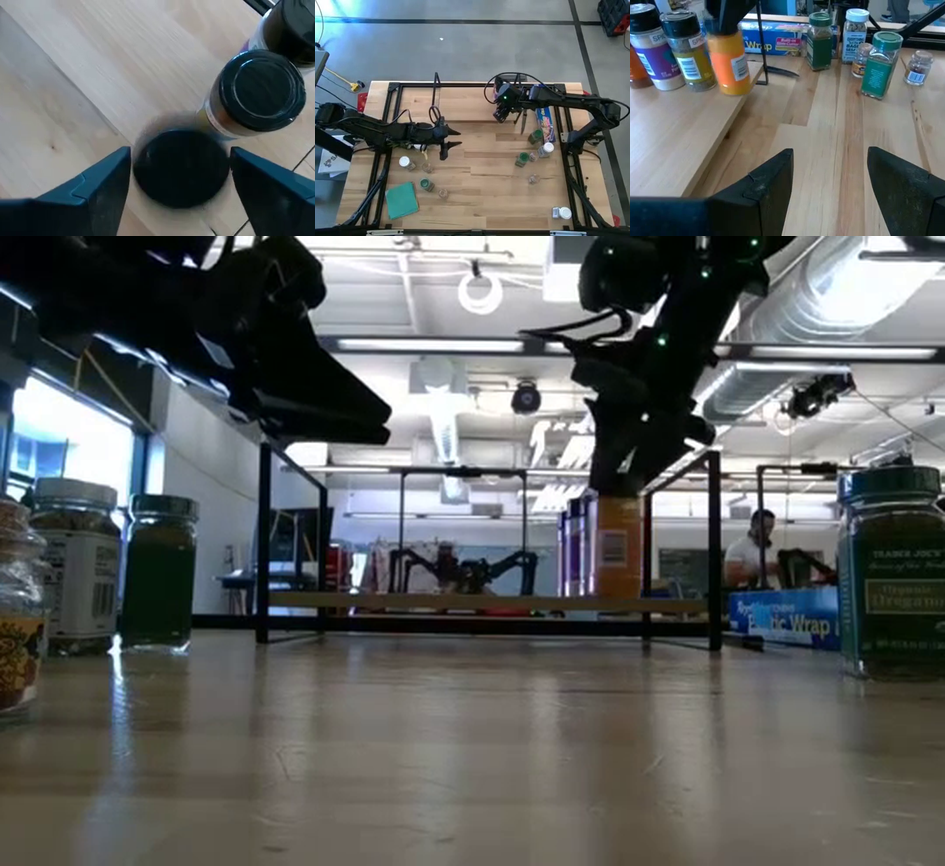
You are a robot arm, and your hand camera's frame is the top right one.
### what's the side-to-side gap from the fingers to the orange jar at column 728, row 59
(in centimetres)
11.8cm to the left

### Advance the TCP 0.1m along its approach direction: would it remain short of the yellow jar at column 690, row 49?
Yes

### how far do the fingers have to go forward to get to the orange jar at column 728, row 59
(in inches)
7.7in

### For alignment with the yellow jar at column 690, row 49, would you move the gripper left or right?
Left

